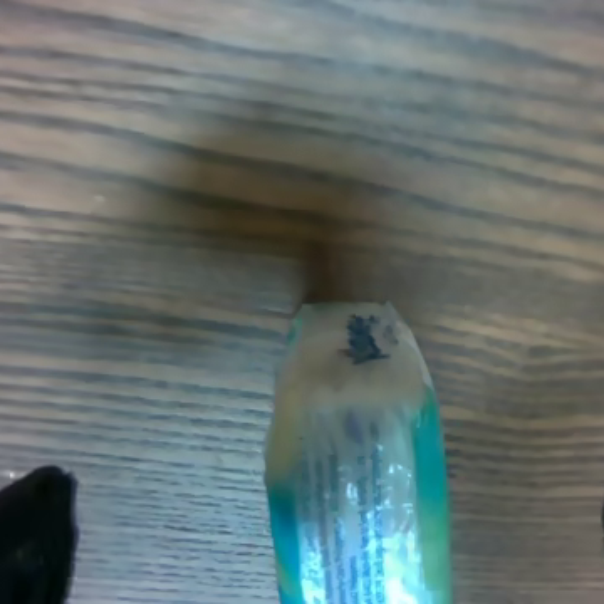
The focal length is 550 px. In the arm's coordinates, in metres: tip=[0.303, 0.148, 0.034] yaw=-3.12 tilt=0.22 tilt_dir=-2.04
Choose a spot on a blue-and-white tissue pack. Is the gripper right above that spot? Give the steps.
Blue-and-white tissue pack: pixel (356, 477)
Spot straight below the gripper: (353, 499)
Error right in the picture ≈ -0.001 m
Error up in the picture ≈ 0.013 m
Picture right, in the arm's axes = (cos(yaw), sin(yaw)) = (cos(-3.12), sin(-3.12)) = (-1.000, -0.022)
Picture up, in the arm's axes = (-sin(yaw), cos(yaw)) = (0.022, -1.000)
Move = error right · picture right + error up · picture up = -0.001 · (-1.000, -0.022) + 0.013 · (0.022, -1.000) = (0.001, -0.013) m
New position = tip + move = (0.303, 0.148) + (0.001, -0.013) = (0.304, 0.135) m
Distance to move = √(0.001² + (-0.013)²) = 0.013 m
Lined up (within 0.02 m)? 0.013 < 0.02, so yes
